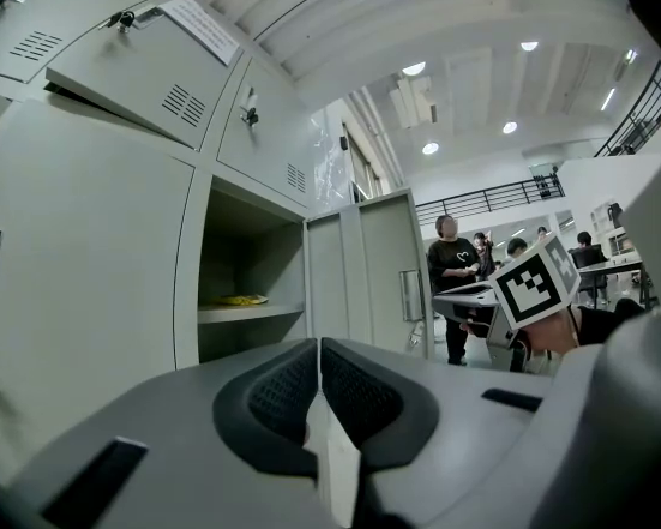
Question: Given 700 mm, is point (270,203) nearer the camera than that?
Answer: Yes

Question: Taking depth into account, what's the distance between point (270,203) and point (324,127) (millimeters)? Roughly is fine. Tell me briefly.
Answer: Somewhere around 2286 mm.

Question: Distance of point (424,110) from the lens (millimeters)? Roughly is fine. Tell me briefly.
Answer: It's roughly 3331 mm from the lens.

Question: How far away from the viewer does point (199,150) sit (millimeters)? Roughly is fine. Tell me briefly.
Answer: Roughly 212 mm.

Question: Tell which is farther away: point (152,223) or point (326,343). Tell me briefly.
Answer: Point (152,223) is more distant.

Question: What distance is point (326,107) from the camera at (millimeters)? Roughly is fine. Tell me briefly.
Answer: Around 2235 mm.

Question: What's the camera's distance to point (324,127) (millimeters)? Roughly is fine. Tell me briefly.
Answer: Looks like 1962 mm.

